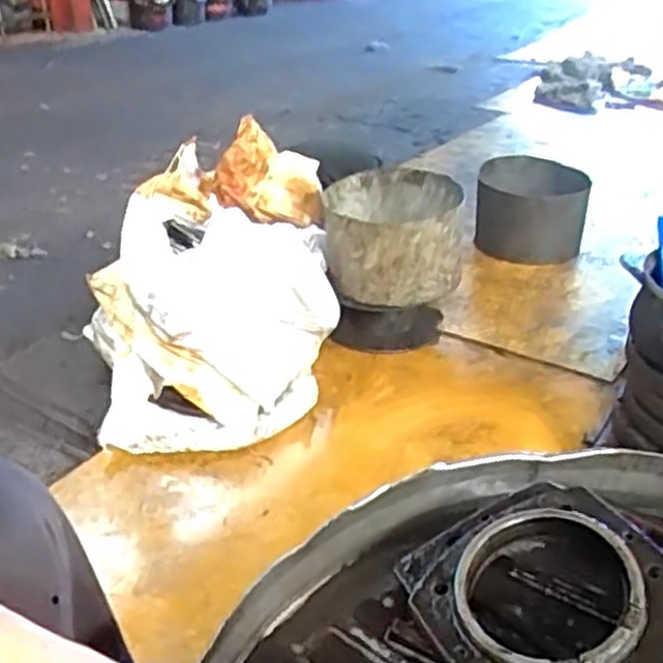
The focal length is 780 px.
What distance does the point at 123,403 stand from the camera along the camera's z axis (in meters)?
1.384

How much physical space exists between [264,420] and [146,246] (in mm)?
404

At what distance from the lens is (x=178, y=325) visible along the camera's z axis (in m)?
1.399

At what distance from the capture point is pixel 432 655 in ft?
1.758

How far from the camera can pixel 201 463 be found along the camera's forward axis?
4.372 ft

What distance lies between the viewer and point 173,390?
1.394 meters

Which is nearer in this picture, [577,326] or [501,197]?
[577,326]

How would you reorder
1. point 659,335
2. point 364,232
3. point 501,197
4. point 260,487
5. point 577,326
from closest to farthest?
point 659,335 → point 260,487 → point 364,232 → point 577,326 → point 501,197

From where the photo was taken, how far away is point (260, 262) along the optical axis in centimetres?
152.2

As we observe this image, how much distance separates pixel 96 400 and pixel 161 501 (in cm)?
30.3

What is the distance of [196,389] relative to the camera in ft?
4.572

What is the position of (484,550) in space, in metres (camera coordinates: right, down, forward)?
(0.108, 0.155, 0.550)

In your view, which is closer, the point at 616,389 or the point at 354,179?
the point at 616,389

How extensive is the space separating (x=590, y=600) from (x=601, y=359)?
3.327ft

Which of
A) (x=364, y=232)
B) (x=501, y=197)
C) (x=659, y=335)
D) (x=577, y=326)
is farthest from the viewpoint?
(x=501, y=197)

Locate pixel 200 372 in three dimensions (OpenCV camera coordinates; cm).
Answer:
(-23.4, 7.4, 139.9)

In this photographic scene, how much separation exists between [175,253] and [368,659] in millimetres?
1084

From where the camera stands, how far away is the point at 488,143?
111.14 inches

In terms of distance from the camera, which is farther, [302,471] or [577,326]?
[577,326]

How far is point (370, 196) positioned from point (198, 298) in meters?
0.464

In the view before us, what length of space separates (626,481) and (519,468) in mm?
89

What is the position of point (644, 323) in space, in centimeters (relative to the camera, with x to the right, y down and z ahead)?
(46.3, -1.2, 114.3)

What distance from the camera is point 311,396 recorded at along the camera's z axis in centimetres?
145.0
